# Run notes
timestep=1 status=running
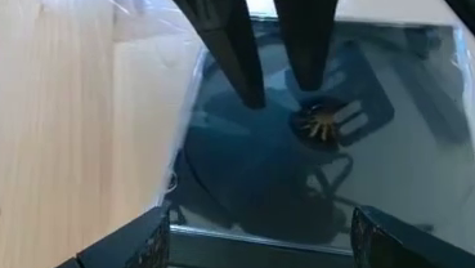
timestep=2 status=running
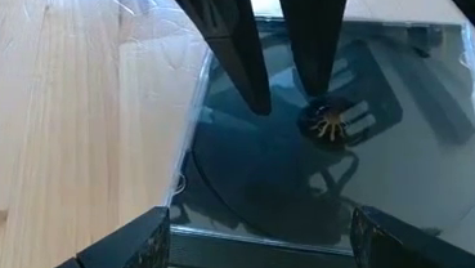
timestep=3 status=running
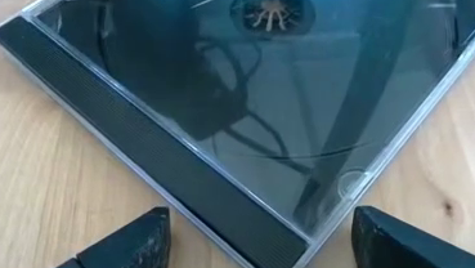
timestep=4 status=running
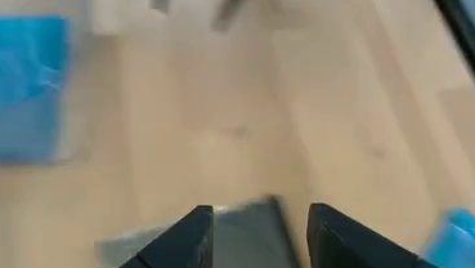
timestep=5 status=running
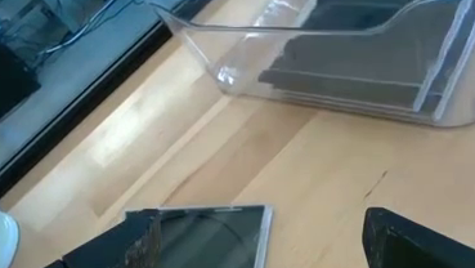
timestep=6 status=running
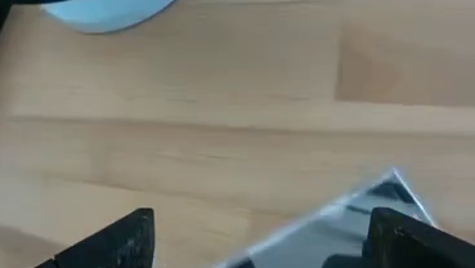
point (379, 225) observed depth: 0.095 m
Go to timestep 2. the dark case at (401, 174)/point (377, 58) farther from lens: point (377, 58)
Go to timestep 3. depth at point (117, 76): 0.138 m
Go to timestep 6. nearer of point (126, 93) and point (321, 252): point (321, 252)
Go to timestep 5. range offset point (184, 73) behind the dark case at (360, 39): 0.107 m
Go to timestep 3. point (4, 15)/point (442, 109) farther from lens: point (4, 15)
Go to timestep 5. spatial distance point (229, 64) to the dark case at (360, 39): 0.122 m
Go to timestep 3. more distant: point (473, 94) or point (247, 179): point (473, 94)
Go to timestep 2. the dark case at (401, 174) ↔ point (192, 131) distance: 0.091 m
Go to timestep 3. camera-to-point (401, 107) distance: 0.134 m
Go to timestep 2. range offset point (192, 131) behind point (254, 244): 0.036 m
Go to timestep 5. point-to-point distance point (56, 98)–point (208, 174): 2.562 m
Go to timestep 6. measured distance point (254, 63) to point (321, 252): 0.086 m
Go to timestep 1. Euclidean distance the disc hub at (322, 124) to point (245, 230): 0.062 m
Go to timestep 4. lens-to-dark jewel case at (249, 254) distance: 0.311 m
